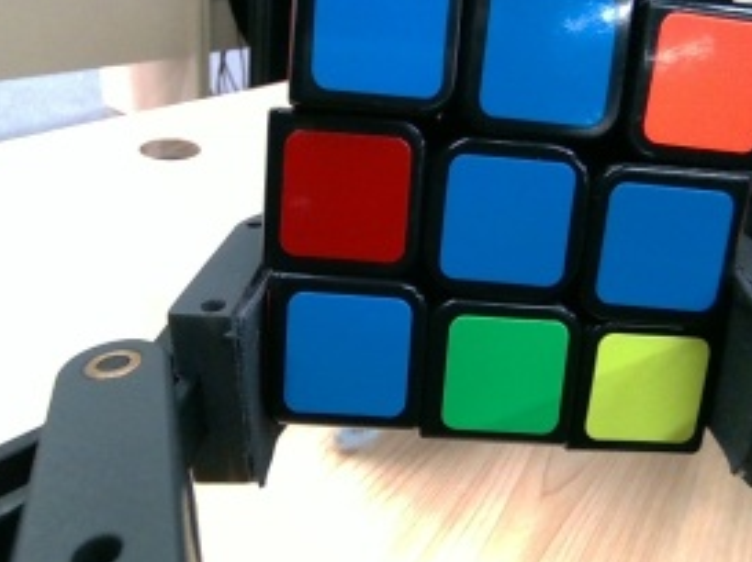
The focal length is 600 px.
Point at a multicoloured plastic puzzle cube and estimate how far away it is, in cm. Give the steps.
Position in the image: (519, 133)
Endpoints: (268, 168), (732, 244)
Span in the image = sqrt((732 - 268)**2 + (244 - 168)**2) = 470 px
Real span ~ 6.4 cm
Depth = focal length * real span / span in the image = 600 * 6.4 / 470 = 8.2 cm
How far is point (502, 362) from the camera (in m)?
0.083
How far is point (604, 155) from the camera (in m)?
0.082
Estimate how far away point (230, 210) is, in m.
0.418
